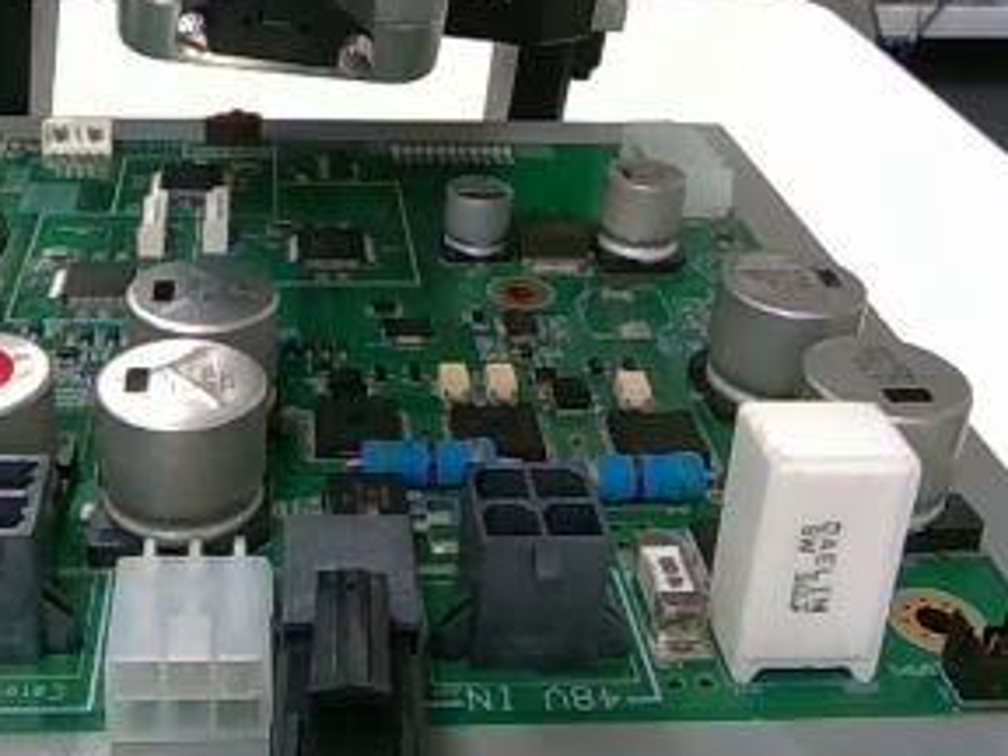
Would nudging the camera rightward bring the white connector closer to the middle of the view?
no
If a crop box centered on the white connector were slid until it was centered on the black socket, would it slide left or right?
right
